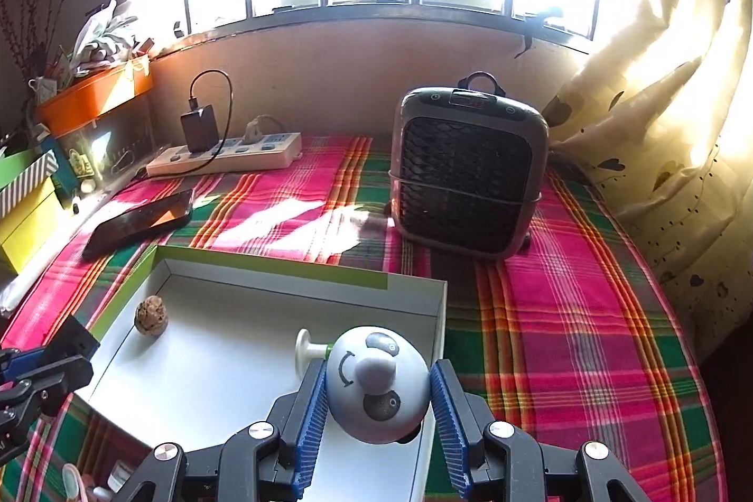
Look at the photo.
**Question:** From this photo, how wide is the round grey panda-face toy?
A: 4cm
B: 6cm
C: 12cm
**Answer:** A

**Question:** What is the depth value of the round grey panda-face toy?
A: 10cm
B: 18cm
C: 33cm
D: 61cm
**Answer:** A

